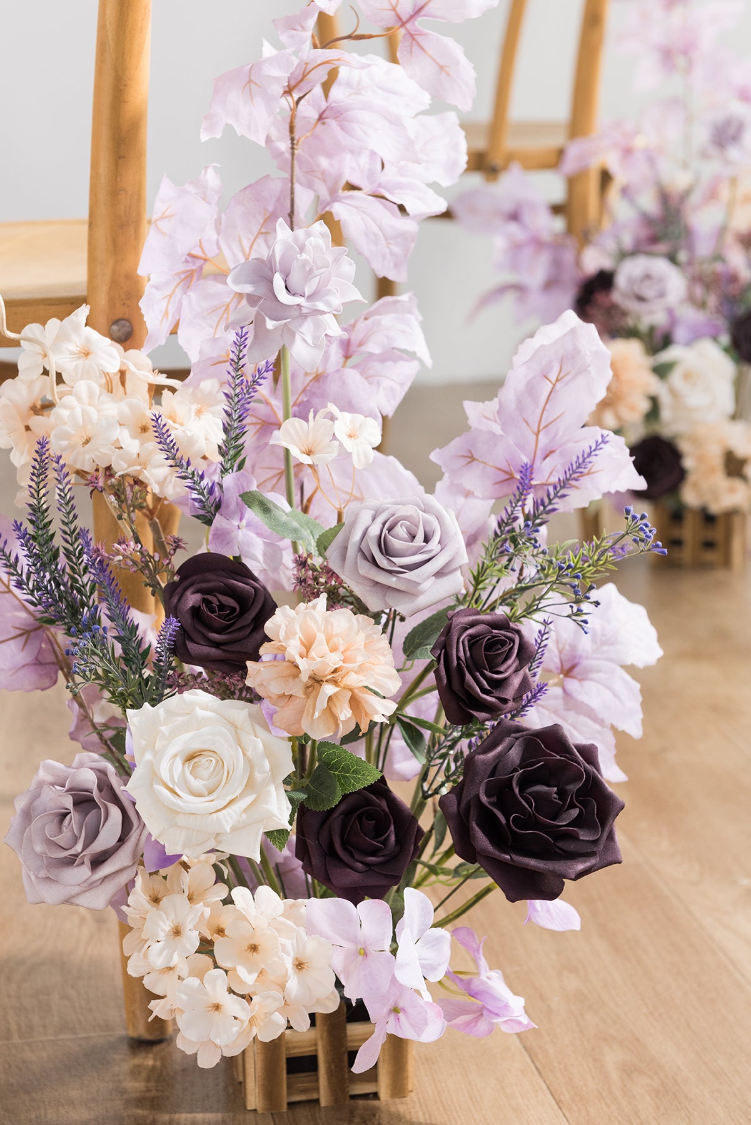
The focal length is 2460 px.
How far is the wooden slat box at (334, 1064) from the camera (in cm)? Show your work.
Opposite edges: (234, 1066), (411, 1045)
Actual size ≈ 10.5 cm
Size in pixels = √((411 - 234)² + (1066 - 1045)²) = 178 px
Distance = focal length · actual size / size in pixels = 2460 · 10.5 / 178 = 145.1 cm
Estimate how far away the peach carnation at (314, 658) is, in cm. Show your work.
Opposite edges: (246, 679), (401, 680)
Actual size ≈ 8.0 cm
Size in pixels = √((401 - 246)² + (680 - 679)²) = 155 px
Distance = focal length · actual size / size in pixels = 2460 · 8.0 / 155 = 127.0 cm
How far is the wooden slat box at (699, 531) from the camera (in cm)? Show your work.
Opposite edges: (650, 517), (747, 524)
Actual size ≈ 11.2 cm
Size in pixels = √((747 - 650)² + (524 - 517)²) = 97 px
Distance = focal length · actual size / size in pixels = 2460 · 11.2 / 97 = 284.0 cm
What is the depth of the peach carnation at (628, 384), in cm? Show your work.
Opposite edges: (635, 338), (614, 430)
Actual size ≈ 9.9 cm
Size in pixels = √((635 - 614)² + (430 - 338)²) = 94 px
Distance = focal length · actual size / size in pixels = 2460 · 9.9 / 94 = 259.1 cm
